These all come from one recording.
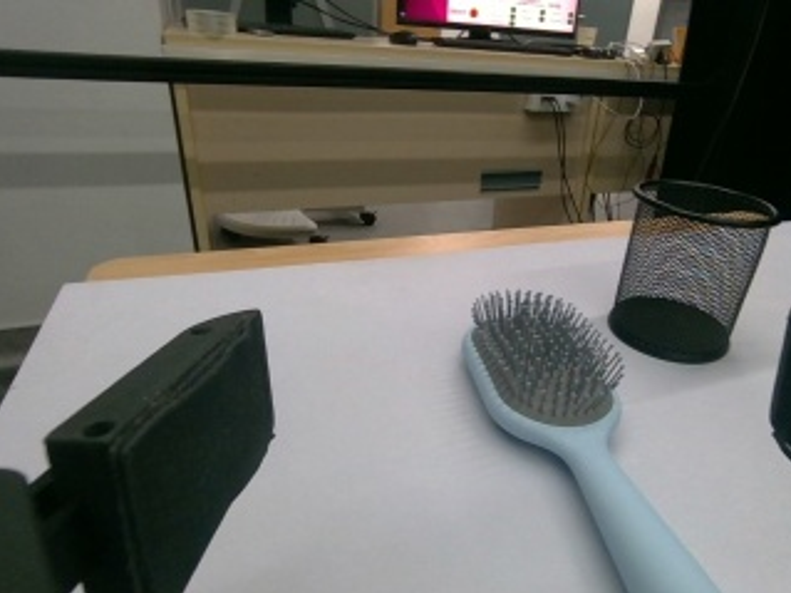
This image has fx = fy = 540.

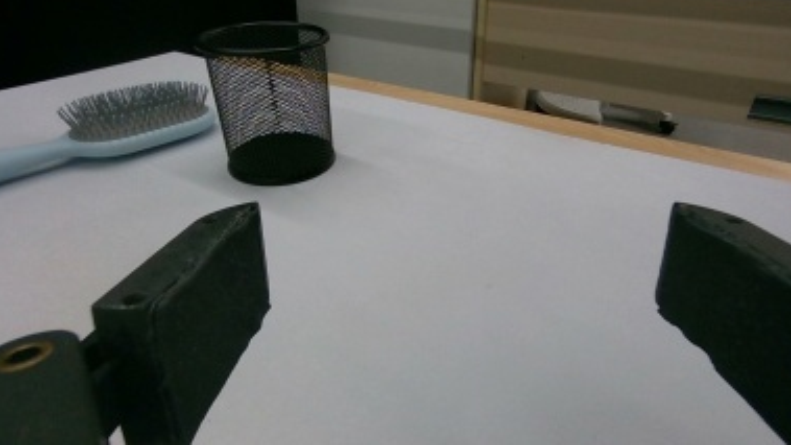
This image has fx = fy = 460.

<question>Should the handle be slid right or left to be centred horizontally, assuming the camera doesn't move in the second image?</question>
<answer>Right</answer>
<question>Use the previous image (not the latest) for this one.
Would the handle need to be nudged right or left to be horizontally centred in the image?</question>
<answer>Left</answer>
